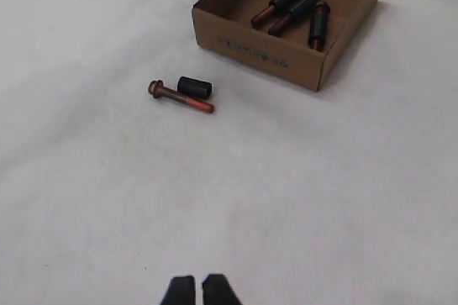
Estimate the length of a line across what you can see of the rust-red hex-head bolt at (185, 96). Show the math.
Real span ≈ 6.8 cm
Opposite edges: (149, 86), (209, 103)
Apparent span = √((209 − 149)² + (103 − 86)²) = 62 px
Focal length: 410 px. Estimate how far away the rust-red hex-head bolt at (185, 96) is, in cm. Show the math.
Distance = focal length × real span ÷ apparent span = 410 × 6.8 ÷ 62 = 45.0 cm
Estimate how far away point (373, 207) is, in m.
0.365
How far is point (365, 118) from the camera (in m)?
0.406
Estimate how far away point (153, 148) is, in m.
0.426
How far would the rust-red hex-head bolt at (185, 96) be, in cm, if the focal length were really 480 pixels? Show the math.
Distance = focal length × real span ÷ apparent span = 480 × 6.8 ÷ 62 = 52.6 cm
